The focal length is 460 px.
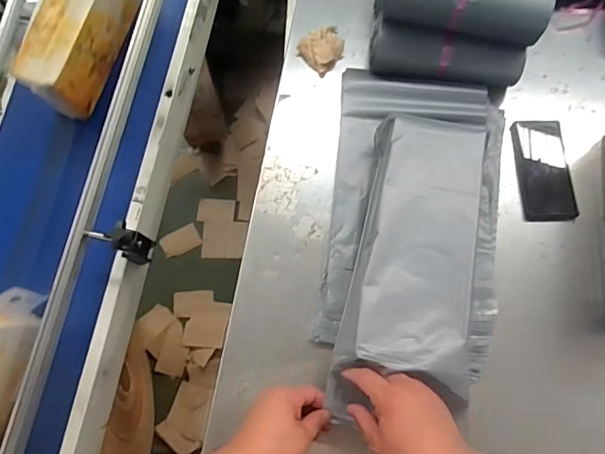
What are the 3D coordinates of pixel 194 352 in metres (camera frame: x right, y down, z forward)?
(-0.335, 0.390, 1.411)

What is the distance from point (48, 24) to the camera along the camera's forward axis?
0.82m

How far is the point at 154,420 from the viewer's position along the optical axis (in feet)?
4.43

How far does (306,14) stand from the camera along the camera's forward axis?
823 millimetres

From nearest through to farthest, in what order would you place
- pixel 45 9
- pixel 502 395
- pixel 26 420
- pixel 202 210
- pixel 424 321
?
1. pixel 424 321
2. pixel 502 395
3. pixel 26 420
4. pixel 45 9
5. pixel 202 210

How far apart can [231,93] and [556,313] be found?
1.40 metres

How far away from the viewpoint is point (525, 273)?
0.67 meters

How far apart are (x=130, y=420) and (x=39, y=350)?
0.56m

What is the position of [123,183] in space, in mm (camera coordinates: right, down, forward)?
(-336, -81, 855)

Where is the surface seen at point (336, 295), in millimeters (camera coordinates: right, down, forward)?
(47, 96, 635)

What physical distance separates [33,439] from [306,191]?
23.28 inches

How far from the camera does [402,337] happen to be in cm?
53.3

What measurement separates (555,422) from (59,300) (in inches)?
29.73

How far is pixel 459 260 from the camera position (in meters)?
0.57

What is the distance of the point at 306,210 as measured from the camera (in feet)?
2.29

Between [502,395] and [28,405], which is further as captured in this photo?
[28,405]

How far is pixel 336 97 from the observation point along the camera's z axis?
772mm

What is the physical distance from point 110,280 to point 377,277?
52.2 centimetres

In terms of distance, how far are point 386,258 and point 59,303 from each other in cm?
53.5

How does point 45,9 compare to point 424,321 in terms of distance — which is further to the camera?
point 45,9

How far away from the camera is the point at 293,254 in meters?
0.67

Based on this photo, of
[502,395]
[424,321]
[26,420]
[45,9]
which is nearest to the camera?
[424,321]

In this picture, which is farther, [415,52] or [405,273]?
[415,52]
